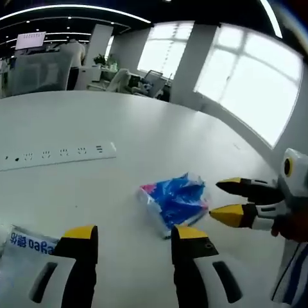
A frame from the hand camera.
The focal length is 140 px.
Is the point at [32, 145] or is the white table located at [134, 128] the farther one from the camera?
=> white table located at [134, 128]
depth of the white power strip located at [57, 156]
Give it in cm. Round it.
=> 24
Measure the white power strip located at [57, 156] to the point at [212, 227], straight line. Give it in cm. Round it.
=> 35
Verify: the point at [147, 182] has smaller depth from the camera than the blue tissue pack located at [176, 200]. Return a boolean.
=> false
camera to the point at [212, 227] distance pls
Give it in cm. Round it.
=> 22
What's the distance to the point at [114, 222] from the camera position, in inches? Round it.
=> 7
